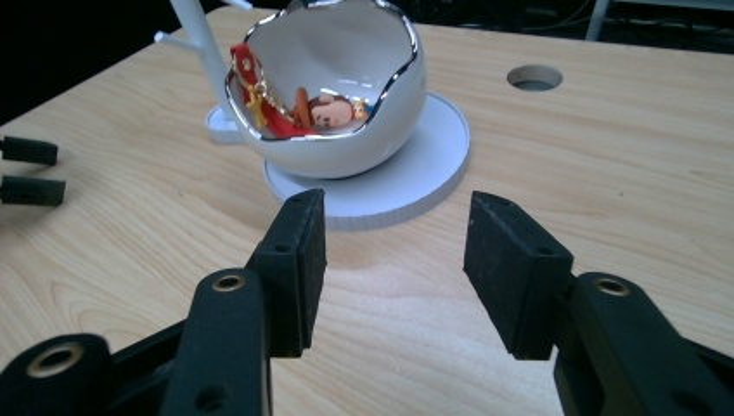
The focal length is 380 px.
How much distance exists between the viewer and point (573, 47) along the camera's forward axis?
15.08 inches

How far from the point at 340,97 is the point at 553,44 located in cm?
25.2

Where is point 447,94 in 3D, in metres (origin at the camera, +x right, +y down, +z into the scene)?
(0.077, -0.108, 0.359)

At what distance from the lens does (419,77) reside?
235 mm

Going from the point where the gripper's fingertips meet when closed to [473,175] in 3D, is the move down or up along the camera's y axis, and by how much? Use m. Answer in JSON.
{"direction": "up", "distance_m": 0.030}

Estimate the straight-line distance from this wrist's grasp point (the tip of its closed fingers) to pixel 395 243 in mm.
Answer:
138

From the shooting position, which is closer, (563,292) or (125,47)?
(563,292)

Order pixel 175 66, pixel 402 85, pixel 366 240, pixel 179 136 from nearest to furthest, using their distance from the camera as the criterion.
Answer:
1. pixel 402 85
2. pixel 366 240
3. pixel 179 136
4. pixel 175 66

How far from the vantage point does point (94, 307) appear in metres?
0.252

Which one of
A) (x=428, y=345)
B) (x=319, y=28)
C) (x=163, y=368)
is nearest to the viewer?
(x=163, y=368)

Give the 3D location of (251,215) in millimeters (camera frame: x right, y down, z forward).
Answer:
(-87, 6, 288)

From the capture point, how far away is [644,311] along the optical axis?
0.061 m

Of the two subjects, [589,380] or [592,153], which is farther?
[592,153]

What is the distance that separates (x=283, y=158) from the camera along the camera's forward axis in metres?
0.240

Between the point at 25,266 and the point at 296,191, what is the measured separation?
0.724 ft

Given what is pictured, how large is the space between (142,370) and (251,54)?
0.815 feet

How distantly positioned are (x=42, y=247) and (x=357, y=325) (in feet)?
0.894

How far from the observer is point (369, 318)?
21.7 centimetres

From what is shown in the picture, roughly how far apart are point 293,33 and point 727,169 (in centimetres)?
31.5

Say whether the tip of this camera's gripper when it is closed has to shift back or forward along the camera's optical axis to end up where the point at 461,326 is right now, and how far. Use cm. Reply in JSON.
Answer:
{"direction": "forward", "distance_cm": 9.3}

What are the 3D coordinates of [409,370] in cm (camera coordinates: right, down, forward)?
(2.2, 8.4, 19.4)

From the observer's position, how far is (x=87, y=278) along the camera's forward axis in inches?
10.66

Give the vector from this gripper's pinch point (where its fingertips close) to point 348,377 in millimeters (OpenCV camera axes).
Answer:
(-18, 82, 84)

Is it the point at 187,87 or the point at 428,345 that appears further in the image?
the point at 187,87

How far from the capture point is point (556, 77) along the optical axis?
1.185 feet

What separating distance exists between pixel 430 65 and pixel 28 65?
0.867 m

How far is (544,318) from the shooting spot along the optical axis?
0.076 m
